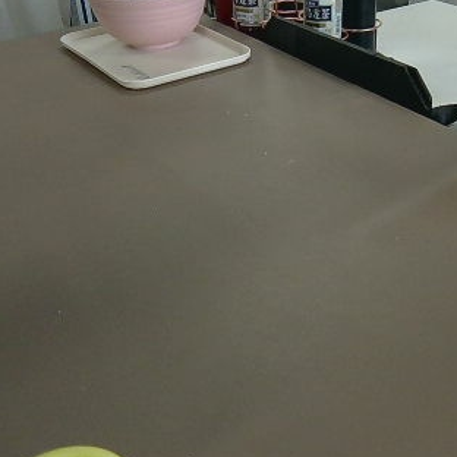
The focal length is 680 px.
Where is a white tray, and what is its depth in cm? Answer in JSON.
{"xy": [205, 50], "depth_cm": 110.4}
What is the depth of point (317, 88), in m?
0.956
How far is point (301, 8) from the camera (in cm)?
119.9
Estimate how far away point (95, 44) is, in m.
1.147
